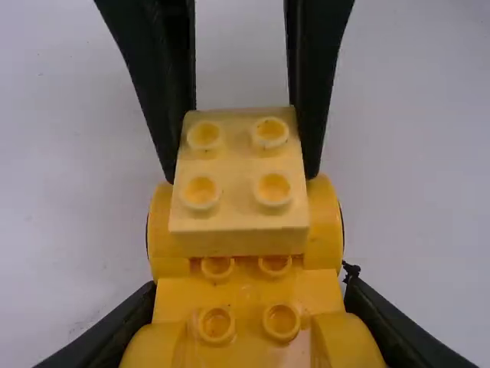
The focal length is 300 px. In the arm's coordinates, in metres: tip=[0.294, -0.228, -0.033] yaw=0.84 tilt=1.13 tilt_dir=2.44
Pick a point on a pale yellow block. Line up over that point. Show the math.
Pale yellow block: at (227, 224)
Where the gripper would land: (253, 295)
Error right in the image ≈ -0.003 m
Error up in the image ≈ 0.002 m
Image right, in the arm's axes = (cos(yaw), sin(yaw)) = (cos(0.84), sin(0.84)) = (0.667, 0.745)
Image up, in the arm's axes = (-sin(yaw), cos(yaw)) = (-0.745, 0.667)
Move = error right × image right + error up × image up = -0.003 × (0.667, 0.745) + 0.002 × (-0.745, 0.667) = (-0.003, -0.001) m
Target = tip + move = (0.294, -0.228) + (-0.003, -0.001) = (0.291, -0.229) m
Length of the move = √((-0.003)² + (-0.001)²) = 0.003 m
Already lined up (within 0.02 m)? 0.003 < 0.02, so yes
